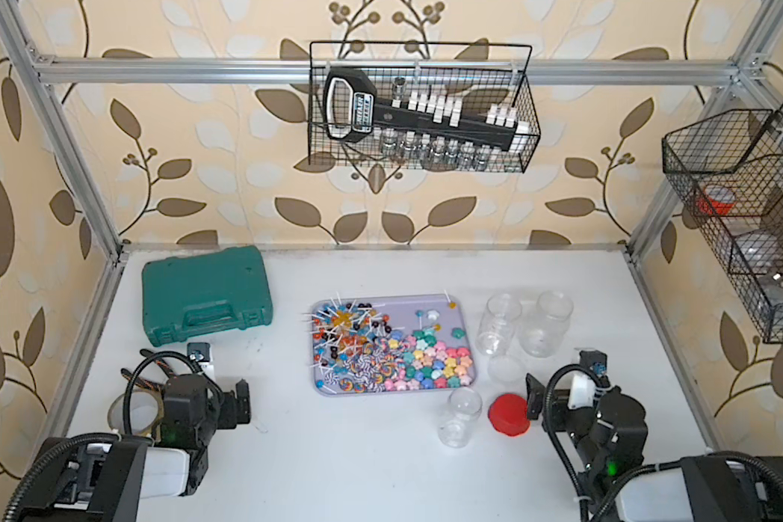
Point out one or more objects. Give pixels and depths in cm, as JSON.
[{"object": "clear plastic jar lid", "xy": [503, 370], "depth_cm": 104.0}, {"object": "red item in basket", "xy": [721, 208], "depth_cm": 83.3}, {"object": "black socket set rack", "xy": [352, 108], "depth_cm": 87.3}]
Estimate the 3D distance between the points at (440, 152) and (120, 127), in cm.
59.8
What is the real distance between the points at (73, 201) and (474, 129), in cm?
80.6
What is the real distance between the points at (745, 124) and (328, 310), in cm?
79.9
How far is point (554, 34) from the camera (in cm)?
90.1
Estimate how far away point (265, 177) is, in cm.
112.2
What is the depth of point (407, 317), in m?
1.10
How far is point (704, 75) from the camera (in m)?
0.92
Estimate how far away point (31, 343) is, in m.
0.96
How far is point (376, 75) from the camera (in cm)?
93.0
